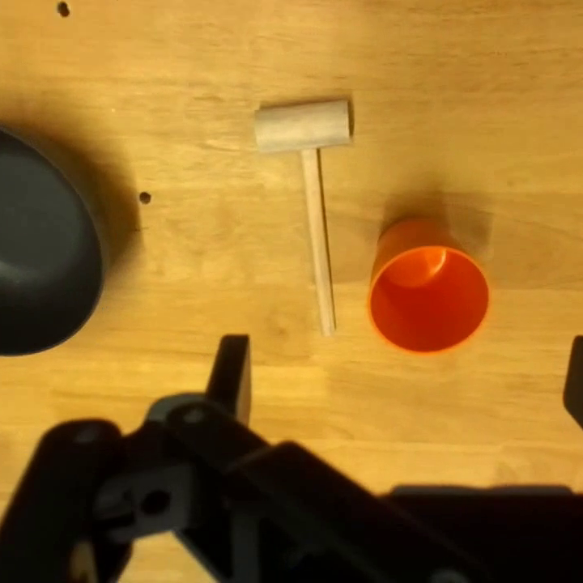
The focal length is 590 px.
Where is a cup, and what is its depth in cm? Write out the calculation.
Location: (431, 292)
Opposite edges: (417, 352), (442, 224)
Size in pixels = sqrt((442 - 417)^2 + (352 - 224)^2) = 130 px
True size: about 9.2 cm
Depth = focal length * true size / size in pixels = 590 * 9.2 / 130 = 41.8 cm
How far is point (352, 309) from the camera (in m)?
0.479
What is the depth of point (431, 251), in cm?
45.2
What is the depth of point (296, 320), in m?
0.486
